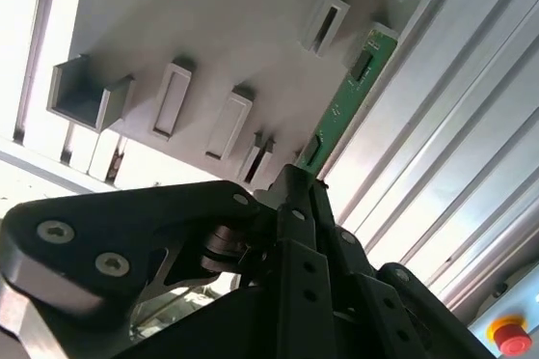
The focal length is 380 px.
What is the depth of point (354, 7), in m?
0.26
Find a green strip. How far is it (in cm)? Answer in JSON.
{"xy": [380, 45], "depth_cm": 15.5}
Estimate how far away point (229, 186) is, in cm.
11.9
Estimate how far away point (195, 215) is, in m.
0.10
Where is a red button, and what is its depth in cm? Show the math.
Pixel: (511, 338)
Edge pixels: (500, 351), (523, 329)
Size in pixels = √((523 - 500)² + (351 - 329)²) = 32 px
Real size ≈ 2.9 cm
Distance from the camera = focal length · real size / size in pixels = 380 · 2.9 / 32 = 34.4 cm
